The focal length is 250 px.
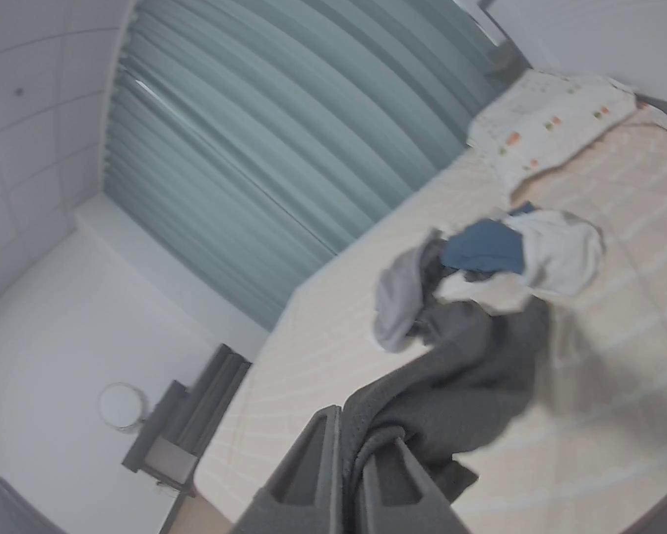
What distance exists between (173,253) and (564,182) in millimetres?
3343

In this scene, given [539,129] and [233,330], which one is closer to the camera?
[539,129]

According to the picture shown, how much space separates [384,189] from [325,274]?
0.664 meters

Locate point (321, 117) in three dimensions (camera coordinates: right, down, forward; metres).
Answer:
(-0.078, -0.908, 1.431)

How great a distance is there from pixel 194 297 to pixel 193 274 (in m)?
0.285

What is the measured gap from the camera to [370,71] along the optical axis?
1192 mm

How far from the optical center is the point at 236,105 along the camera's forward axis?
1503 millimetres

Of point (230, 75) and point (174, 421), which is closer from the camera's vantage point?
point (230, 75)

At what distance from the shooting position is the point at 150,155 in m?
1.957

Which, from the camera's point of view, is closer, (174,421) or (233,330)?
(174,421)

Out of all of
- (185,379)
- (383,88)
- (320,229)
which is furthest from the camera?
(185,379)

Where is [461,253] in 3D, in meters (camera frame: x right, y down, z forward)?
(0.262, -0.029, 0.486)

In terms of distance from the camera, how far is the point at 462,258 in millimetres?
492

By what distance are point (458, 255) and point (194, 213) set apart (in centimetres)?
239.3

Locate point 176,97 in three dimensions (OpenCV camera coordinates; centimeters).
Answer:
(-119.1, -128.9, 155.3)

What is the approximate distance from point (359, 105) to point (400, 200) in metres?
0.641

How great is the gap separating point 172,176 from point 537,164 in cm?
255.2

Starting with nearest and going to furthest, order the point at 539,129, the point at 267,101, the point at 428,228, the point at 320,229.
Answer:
the point at 539,129 < the point at 428,228 < the point at 267,101 < the point at 320,229

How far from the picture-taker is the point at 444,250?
538mm

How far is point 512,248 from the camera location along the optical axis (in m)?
0.353

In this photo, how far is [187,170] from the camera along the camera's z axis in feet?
6.394

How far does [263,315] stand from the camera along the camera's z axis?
2900mm

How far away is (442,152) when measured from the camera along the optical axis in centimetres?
134.9
